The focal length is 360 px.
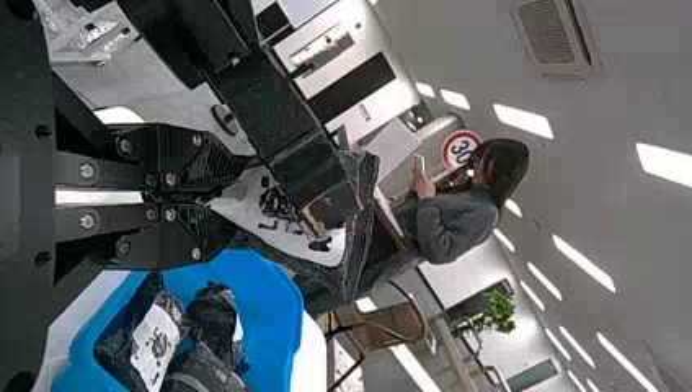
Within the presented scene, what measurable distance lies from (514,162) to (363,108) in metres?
5.149

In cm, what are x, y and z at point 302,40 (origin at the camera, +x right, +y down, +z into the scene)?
(-79.6, -256.1, 584.6)

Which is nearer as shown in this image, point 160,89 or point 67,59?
point 67,59

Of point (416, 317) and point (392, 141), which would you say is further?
point (416, 317)

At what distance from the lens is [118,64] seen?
7.267 ft

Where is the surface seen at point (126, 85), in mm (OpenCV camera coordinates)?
(-1376, -668, 2155)

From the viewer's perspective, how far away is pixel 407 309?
81.09 inches

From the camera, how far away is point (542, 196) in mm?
4590

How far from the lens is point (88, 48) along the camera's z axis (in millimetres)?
1775

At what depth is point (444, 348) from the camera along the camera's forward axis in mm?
6486

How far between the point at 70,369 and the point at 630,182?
3.752 m

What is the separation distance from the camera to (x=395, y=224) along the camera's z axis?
4.396 ft

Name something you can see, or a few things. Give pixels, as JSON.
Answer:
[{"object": "white-labelled black packet", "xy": [281, 221]}]

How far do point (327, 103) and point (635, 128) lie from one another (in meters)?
4.578

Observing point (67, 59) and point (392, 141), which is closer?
point (392, 141)

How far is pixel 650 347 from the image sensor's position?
13.216 ft

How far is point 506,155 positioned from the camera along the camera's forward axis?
55.21 inches

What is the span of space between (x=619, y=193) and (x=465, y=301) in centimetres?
464.6
